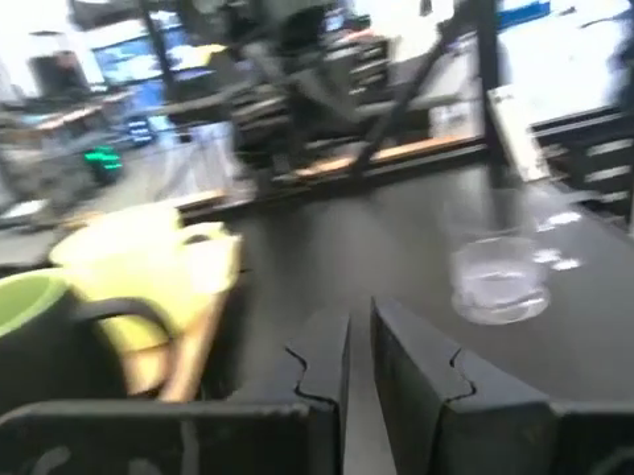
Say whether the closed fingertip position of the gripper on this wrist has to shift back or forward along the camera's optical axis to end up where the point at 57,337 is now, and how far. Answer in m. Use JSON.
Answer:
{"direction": "forward", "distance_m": 0.106}

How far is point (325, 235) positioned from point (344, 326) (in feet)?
1.623

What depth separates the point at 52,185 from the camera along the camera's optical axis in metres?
4.157

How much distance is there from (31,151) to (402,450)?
15.807ft

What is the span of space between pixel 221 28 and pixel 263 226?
281mm

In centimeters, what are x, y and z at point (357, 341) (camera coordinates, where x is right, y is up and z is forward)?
(3.5, -9.1, 37.3)

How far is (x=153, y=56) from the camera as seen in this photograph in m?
1.141

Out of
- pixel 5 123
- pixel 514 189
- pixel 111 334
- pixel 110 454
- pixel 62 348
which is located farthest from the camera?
pixel 5 123

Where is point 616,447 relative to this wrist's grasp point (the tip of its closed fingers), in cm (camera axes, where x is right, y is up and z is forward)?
(1.5, 0.2, -7.3)

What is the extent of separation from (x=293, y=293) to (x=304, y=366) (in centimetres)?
40.3

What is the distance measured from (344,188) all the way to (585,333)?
1.474 feet

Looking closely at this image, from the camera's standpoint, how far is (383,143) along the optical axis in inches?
27.06

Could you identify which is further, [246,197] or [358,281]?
[246,197]

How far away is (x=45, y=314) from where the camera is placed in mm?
213

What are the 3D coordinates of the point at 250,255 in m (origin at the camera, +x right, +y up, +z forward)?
(-0.090, -0.024, 0.580)

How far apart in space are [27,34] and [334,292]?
15.149ft

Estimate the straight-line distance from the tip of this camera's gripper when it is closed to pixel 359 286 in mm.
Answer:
343

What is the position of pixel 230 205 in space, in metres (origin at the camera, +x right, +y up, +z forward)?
(-0.144, 0.054, 0.718)

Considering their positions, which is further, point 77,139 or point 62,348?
point 77,139

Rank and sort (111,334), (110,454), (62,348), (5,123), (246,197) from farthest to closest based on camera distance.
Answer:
(5,123)
(246,197)
(111,334)
(62,348)
(110,454)

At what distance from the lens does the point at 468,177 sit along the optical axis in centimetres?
65.0

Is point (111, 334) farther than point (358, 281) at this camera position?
No

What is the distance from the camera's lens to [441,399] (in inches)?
2.35

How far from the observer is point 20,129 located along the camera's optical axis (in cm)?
391.0

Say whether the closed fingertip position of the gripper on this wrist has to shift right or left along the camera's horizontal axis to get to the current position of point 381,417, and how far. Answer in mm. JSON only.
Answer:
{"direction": "right", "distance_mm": 34}

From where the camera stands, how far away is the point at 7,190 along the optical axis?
13.030 feet

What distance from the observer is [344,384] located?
7.1cm
